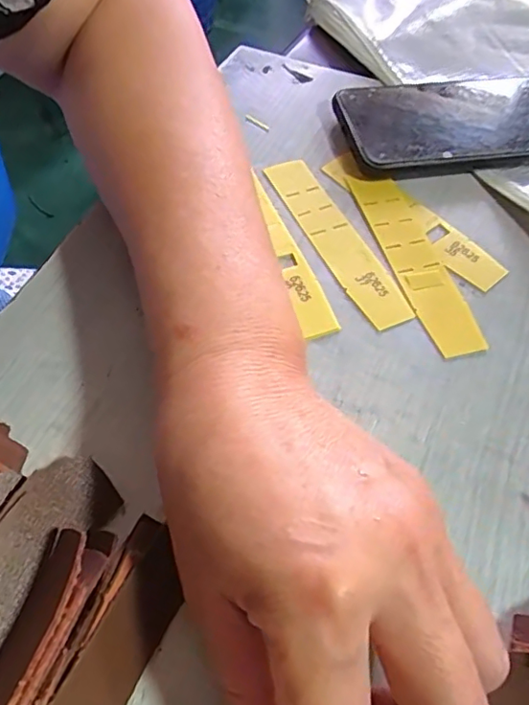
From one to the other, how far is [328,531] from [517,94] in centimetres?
31.9

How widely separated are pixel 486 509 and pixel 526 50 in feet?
1.159

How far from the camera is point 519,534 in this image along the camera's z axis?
0.218 metres

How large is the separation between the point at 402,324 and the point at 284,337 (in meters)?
0.094

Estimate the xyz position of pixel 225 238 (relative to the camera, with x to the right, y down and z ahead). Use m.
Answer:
(-0.014, -0.042, 0.207)

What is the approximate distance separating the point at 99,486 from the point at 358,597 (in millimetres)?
116

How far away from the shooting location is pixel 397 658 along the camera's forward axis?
141mm

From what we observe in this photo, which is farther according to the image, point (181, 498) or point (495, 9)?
point (495, 9)

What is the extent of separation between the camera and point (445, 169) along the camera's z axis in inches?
12.48

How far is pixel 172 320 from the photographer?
0.627ft

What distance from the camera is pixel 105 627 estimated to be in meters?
0.172

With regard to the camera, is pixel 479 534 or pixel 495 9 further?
pixel 495 9

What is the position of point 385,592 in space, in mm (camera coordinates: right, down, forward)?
(30, 60, 139)

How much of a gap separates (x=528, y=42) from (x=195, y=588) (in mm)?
440

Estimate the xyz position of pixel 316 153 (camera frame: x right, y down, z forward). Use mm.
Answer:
(31, -119, 335)

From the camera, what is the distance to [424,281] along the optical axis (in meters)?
0.285

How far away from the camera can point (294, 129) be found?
34.8 centimetres

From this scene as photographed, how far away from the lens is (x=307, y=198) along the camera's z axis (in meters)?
0.314

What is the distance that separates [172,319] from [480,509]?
0.142 metres

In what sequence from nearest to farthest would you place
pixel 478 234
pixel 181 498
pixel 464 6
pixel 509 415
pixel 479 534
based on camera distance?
pixel 181 498
pixel 479 534
pixel 509 415
pixel 478 234
pixel 464 6

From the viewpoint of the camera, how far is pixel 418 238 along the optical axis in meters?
0.299

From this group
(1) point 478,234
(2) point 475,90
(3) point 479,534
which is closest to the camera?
(3) point 479,534

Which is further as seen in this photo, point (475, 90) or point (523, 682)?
point (475, 90)
